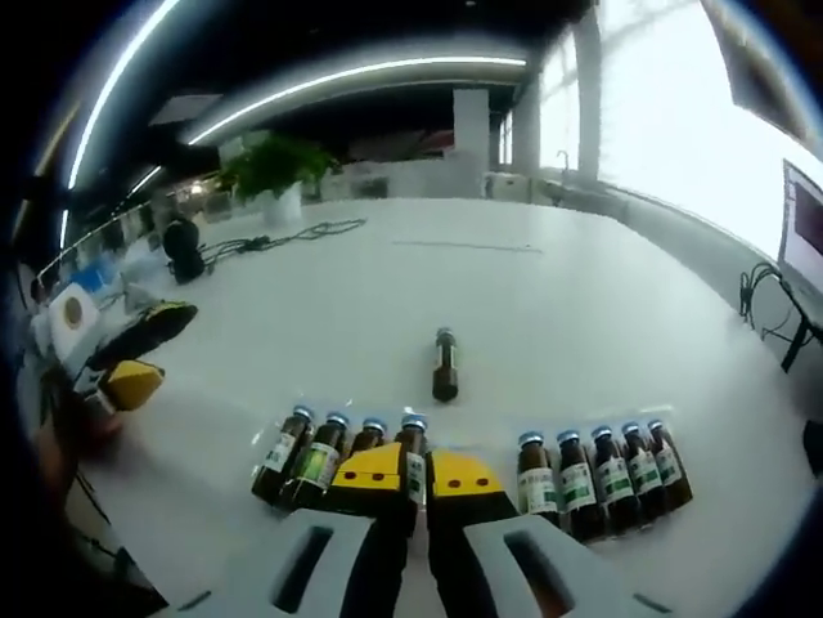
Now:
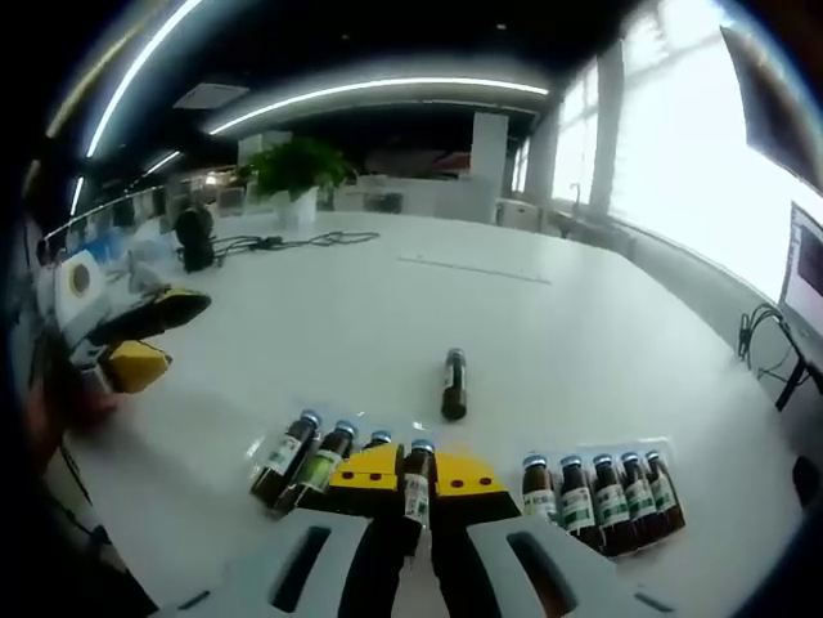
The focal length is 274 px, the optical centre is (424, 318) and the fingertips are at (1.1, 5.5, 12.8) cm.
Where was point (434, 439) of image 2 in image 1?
[425, 419]
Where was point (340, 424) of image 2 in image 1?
[331, 416]
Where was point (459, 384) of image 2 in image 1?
[449, 364]
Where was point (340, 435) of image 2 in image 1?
[332, 427]
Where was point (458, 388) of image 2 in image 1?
[448, 368]
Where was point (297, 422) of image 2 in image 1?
[290, 419]
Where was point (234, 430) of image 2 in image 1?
[234, 431]
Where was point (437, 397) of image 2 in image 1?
[427, 378]
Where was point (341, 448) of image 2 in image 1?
[334, 440]
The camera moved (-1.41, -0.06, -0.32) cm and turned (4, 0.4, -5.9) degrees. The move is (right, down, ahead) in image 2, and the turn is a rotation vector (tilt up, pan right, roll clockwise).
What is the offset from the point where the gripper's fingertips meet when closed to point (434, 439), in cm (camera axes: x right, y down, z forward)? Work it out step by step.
Same point in image 1: (425, 419)
Lens distortion: small
Corrected for the turn = (425, 419) rotated by (-4, -0.4, 5.9) degrees = (411, 441)
Parallax in x = 411 - 434 = -23 px
Pixels from centre = 411 - 424 = -13 px
Depth = (focal length * move right - pixels from centre * move ahead) / parallax = (274 * (-1.41) - (-13) * (-0.32)) / (-23) = (-386.34 - 4.16) / (-23) = -390.5 / (-23) = 17.0 cm
Right of the camera ~ 0.6 cm
Down from the camera ~ 8.1 cm
From the fingertips = (right, down, depth) - fingertips = (0.6, 8.1, 17.0) - (1.1, 5.5, 12.8) = (-0.5, 2.6, 4.2) cm
Between the fingers? no
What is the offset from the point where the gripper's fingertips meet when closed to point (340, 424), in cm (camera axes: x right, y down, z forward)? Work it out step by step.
Same point in image 1: (331, 416)
Lens distortion: too large to triangulate
Depth ~ 15.3 cm
Right of the camera ~ -5.2 cm
Down from the camera ~ 6.5 cm
From the fingertips = (right, down, depth) - fingertips = (-5.2, 6.5, 15.3) - (1.1, 5.5, 12.8) = (-6.3, 1.0, 2.5) cm
Between the fingers? no
